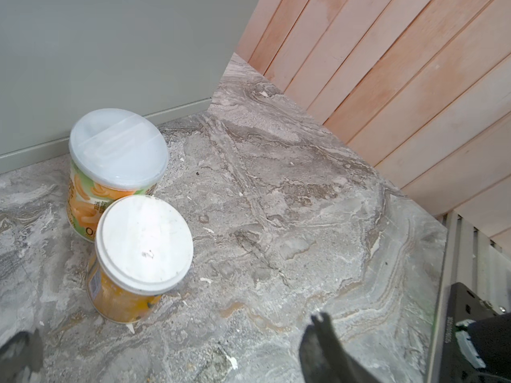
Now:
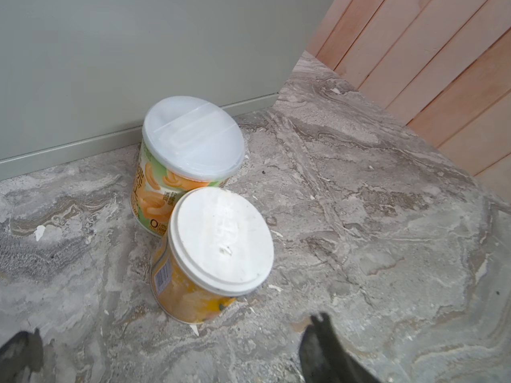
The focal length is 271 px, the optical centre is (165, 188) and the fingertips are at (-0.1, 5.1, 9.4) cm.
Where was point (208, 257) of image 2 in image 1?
[131, 262]
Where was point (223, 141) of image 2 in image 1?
[147, 151]
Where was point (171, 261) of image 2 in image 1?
[99, 268]
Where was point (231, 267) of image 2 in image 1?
[152, 268]
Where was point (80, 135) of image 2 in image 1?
[10, 146]
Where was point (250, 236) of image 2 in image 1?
[171, 238]
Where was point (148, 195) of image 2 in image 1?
[80, 205]
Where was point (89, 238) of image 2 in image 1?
[22, 251]
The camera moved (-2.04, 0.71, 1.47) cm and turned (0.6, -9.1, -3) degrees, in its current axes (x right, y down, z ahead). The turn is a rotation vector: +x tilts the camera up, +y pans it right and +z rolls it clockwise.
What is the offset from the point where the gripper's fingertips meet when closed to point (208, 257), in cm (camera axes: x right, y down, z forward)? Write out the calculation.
Match in image 1: (131, 262)
Lens distortion: small
With the camera's turn undone = (131, 262) rotated by (-0.6, 9.1, 3) degrees = (170, 264)
Parallax in x = 170 - 208 = -38 px
Pixels from centre = 170 - 165 = 5 px
Depth = (focal length × move right - pixels from centre × move ahead) / parallax = (271 × (-2.04) - 5 × 1.47) / (-38) = (-552.84 - 7.35) / (-38) = -560.19 / (-38) = 14.7 cm
Right of the camera ≈ 2.3 cm
Down from the camera ≈ 3.5 cm
From the fingertips = (right, down, depth) - fingertips = (2.3, 3.5, 14.7) - (-0.1, 5.1, 9.4) = (2.4, -1.6, 5.3) cm
Between the fingers? no
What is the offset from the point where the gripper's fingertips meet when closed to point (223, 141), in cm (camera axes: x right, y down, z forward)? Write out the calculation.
Match in image 1: (147, 151)
Lens distortion: small
With the camera's turn undone = (147, 151) rotated by (-0.6, 9.1, 3) degrees = (192, 154)
Parallax in x = 192 - 223 = -31 px
Pixels from centre = 192 - 165 = 27 px
Depth = (focal length × move right - pixels from centre × move ahead) / parallax = (271 × (-2.04) - 27 × 1.47) / (-31) = (-552.84 - 39.69) / (-31) = -592.53 / (-31) = 19.1 cm
Right of the camera ≈ 4.1 cm
Down from the camera ≈ -3.1 cm
From the fingertips = (right, down, depth) - fingertips = (4.1, -3.1, 19.1) - (-0.1, 5.1, 9.4) = (4.2, -8.2, 9.7) cm
Between the fingers? no
